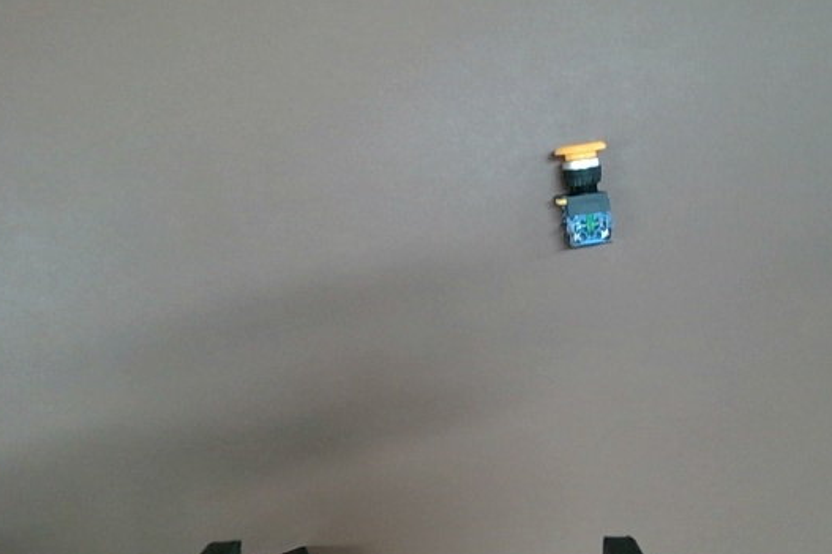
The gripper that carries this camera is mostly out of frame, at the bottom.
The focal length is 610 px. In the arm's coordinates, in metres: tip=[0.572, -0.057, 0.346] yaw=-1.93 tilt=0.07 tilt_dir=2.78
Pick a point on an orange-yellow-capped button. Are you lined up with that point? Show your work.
Orange-yellow-capped button: at (586, 199)
Going straight down, the gripper lands at: (445, 320)
Offset right in the picture ≈ 0.108 m
Offset up in the picture ≈ 0.097 m
Picture right, in the arm's axes = (cos(yaw), sin(yaw)) = (cos(-1.93), sin(-1.93)) = (-0.352, -0.936)
Picture up, in the arm's axes = (-sin(yaw), cos(yaw)) = (0.936, -0.352)
Move = offset right * picture right + offset up * picture up = 0.108 * (-0.352, -0.936) + 0.097 * (0.936, -0.352) = (0.053, -0.135) m
New position = tip + move = (0.572, -0.057) + (0.053, -0.135) = (0.625, -0.192) m
Length of the move = sqrt(0.053^2 + (-0.135)^2) = 0.145 m
Lined up (within 0.02 m)? 0.145 >= 0.02, so no
